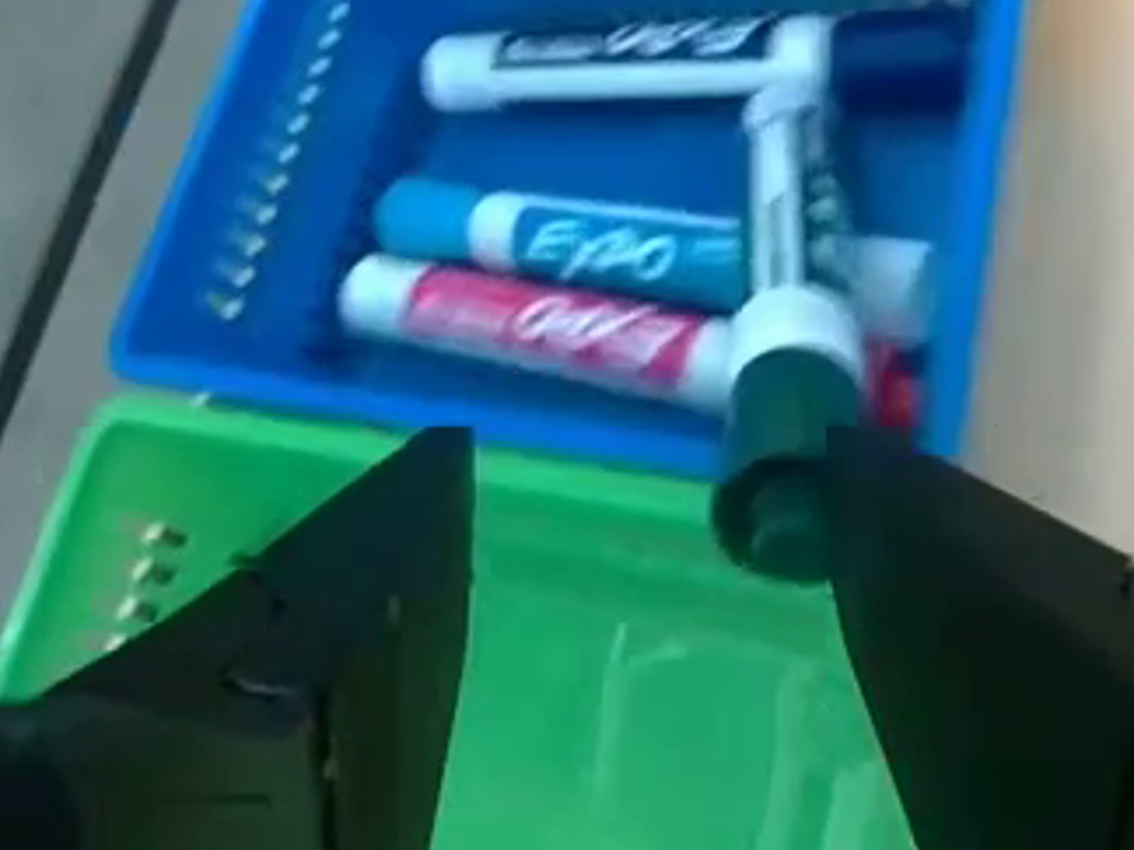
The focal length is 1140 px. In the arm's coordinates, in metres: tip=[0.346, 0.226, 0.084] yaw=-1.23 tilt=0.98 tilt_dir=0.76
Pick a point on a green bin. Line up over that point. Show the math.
Green bin: pixel (582, 659)
Spot straight below the gripper: (747, 538)
Gap right in the picture: about -0.059 m
Gap up in the picture: about 0.004 m
Picture right, in the arm's axes = (cos(yaw), sin(yaw)) = (cos(-1.23), sin(-1.23)) = (0.334, -0.942)
Picture up, in the arm's axes = (-sin(yaw), cos(yaw)) = (0.942, 0.334)
Move = gap right * picture right + gap up * picture up = -0.059 * (0.334, -0.942) + 0.004 * (0.942, 0.334) = (-0.016, 0.057) m
New position = tip + move = (0.346, 0.226) + (-0.016, 0.057) = (0.330, 0.283) m
Length of the move = sqrt((-0.016)^2 + 0.057^2) = 0.059 m
Already lined up (within 0.02 m)? 0.059 >= 0.02, so no
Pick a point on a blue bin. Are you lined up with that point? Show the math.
Blue bin: pixel (232, 201)
Spot straight below the gripper: (747, 538)
Gap right in the picture: about -0.108 m
Gap up in the picture: about 0.089 m
Picture right, in the arm's axes = (cos(yaw), sin(yaw)) = (cos(-1.23), sin(-1.23)) = (0.334, -0.942)
Picture up, in the arm's axes = (-sin(yaw), cos(yaw)) = (0.942, 0.334)
Move = gap right * picture right + gap up * picture up = -0.108 * (0.334, -0.942) + 0.089 * (0.942, 0.334) = (0.048, 0.131) m
New position = tip + move = (0.346, 0.226) + (0.048, 0.131) = (0.394, 0.357) m
Length of the move = sqrt(0.048^2 + 0.131^2) = 0.140 m
Lined up (within 0.02 m)? 0.140 >= 0.02, so no
